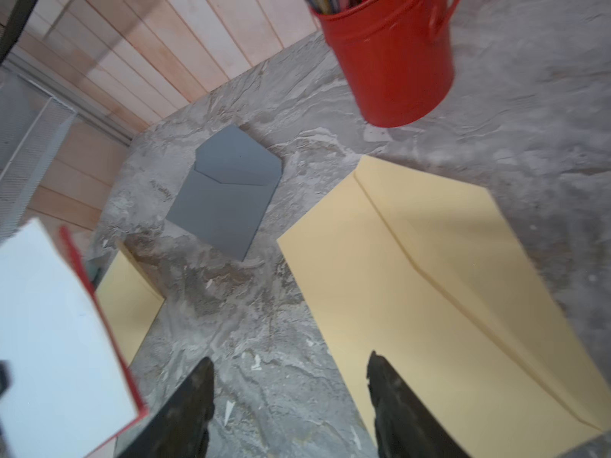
Question: Find the distance between the spot at (210, 77) and the camera.
Answer: 53.2 cm

Question: How far away does the spot at (573, 295) sit from the point where this was shot?
Answer: 15.9 cm

Question: The spot at (198, 328): more than 40 cm from the lens or not?
Answer: No

Question: At what distance from the camera does the spot at (164, 171) appear?
Answer: 52.2 cm

Question: Give an estimate of the distance between the spot at (210, 77) and the spot at (380, 168).
Answer: 46.0 cm

Question: Who's closer to the camera, the spot at (380, 168) or the spot at (451, 276)?
Answer: The spot at (451, 276)

Question: The spot at (449, 221) is how far from the camera?
Answer: 20.8 cm

